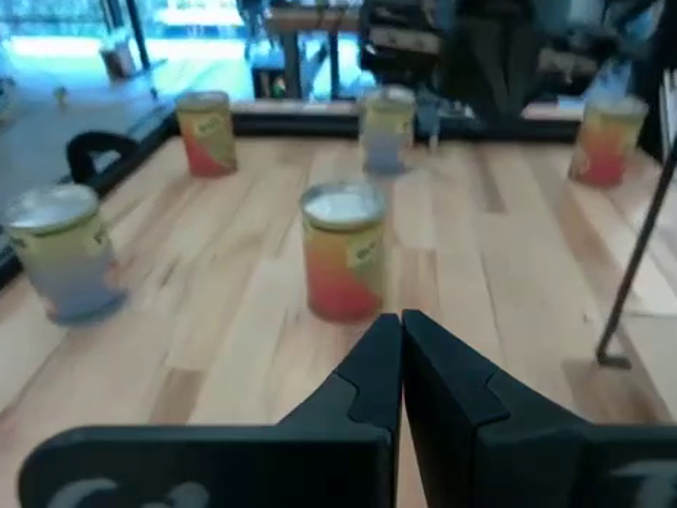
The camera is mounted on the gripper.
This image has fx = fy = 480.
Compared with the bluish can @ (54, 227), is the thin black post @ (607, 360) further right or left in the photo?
right
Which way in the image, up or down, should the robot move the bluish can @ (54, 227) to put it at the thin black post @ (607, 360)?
down
